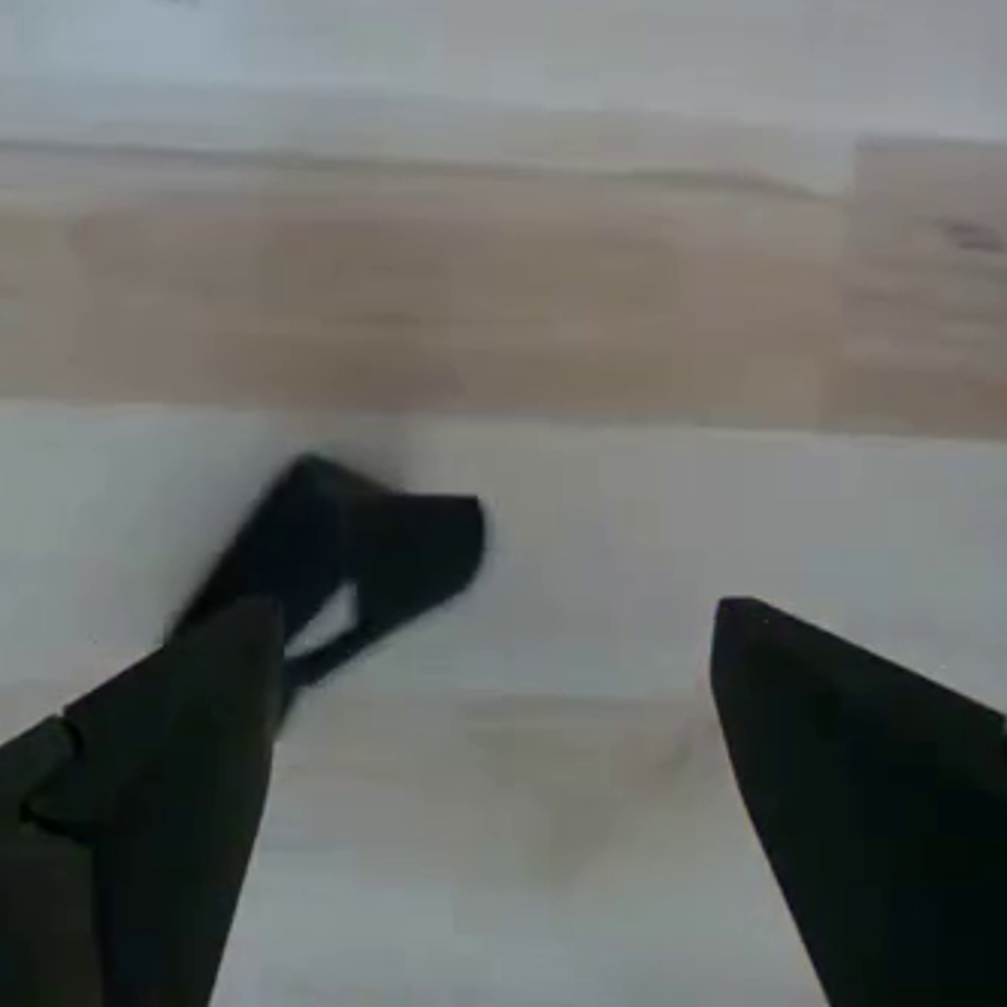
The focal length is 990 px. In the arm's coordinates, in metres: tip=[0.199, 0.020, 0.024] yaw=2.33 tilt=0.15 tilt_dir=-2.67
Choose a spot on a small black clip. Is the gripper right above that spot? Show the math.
Small black clip: pixel (349, 567)
Going straight down, the gripper lands at: (467, 541)
Offset right in the image ≈ -0.018 m
Offset up in the image ≈ -0.004 m
Image right, in the arm's axes = (cos(yaw), sin(yaw)) = (cos(2.33), sin(2.33)) = (-0.688, 0.725)
Image up, in the arm's axes = (-sin(yaw), cos(yaw)) = (-0.725, -0.688)
Move = offset right × image right + offset up × image up = -0.018 × (-0.688, 0.725) + (-0.004) × (-0.725, -0.688) = (0.015, -0.010) m
Target = tip + move = (0.199, 0.020) + (0.015, -0.010) = (0.214, 0.010) m
Length of the move = √(0.015² + (-0.010)²) = 0.018 m
Lined up (within 0.02 m)? 0.018 < 0.02, so yes
